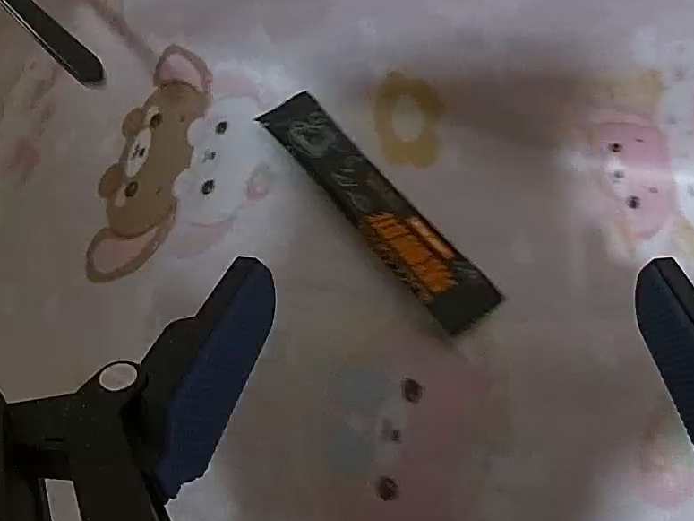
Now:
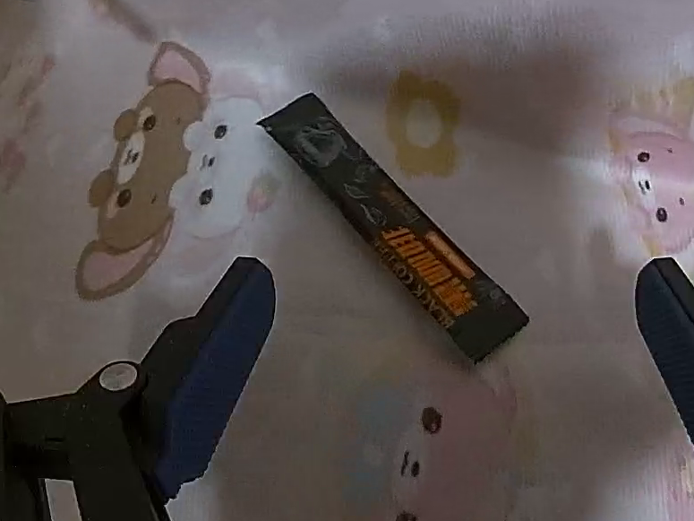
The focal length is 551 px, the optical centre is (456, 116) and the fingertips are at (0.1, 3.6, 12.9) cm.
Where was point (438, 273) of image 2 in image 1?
[418, 253]
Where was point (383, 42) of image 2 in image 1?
[369, 44]
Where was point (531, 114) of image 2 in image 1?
[506, 108]
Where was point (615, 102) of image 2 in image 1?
[584, 95]
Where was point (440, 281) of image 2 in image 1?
[420, 260]
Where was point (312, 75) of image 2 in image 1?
[306, 75]
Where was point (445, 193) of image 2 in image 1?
[425, 181]
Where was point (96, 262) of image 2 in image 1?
[105, 247]
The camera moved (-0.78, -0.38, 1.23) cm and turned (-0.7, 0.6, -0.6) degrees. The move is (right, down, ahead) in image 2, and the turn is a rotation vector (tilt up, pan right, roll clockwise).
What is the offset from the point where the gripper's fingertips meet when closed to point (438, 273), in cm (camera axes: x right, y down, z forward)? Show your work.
Match in image 1: (418, 253)
Lens distortion: small
Without the rotation = (418, 253) rotated by (0.7, -0.6, 0.6) degrees = (411, 246)
Shift in x = 411 - 438 = -27 px
Pixels from centre = 411 - 456 = -45 px
Depth = (focal length * move right - pixels from centre * move ahead) / shift = (551 * (-0.78) - (-45) * 1.23) / (-27) = (-429.78 - (-55.35)) / (-27) = -374.43 / (-27) = 13.9 cm
Right of the camera = (x - centre x) * depth / focal length = (438 - 456) * 13.9 / 551 = -0.5 cm
Down from the camera = (y - centre y) * depth / focal length = (273 - 116) * 13.9 / 551 = 4.0 cm
Offset = (right, down, depth) - fingertips = (-0.5, 4.0, 13.9) - (0.1, 3.6, 12.9) = (-0.6, 0.4, 1.0) cm
Between the fingers? maybe
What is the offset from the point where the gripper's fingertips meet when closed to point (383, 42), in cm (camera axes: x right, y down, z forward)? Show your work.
Match in image 1: (369, 44)
Lens distortion: small
Without the rotation = (369, 44) rotated by (0.7, -0.6, 0.6) degrees = (364, 36)
Shift in x = 364 - 383 = -19 px
Pixels from centre = 364 - 456 = -92 px
Depth = (focal length * move right - pixels from centre * move ahead) / shift = (551 * (-0.78) - (-92) * 1.23) / (-19) = (-429.78 - (-113.16)) / (-19) = -316.62 / (-19) = 16.7 cm
Right of the camera = (x - centre x) * depth / focal length = (383 - 456) * 16.7 / 551 = -2.2 cm
Down from the camera = (y - centre y) * depth / focal length = (42 - 116) * 16.7 / 551 = -2.2 cm
Offset = (right, down, depth) - fingertips = (-2.2, -2.2, 16.7) - (0.1, 3.6, 12.9) = (-2.3, -5.8, 3.8) cm
Between the fingers? no
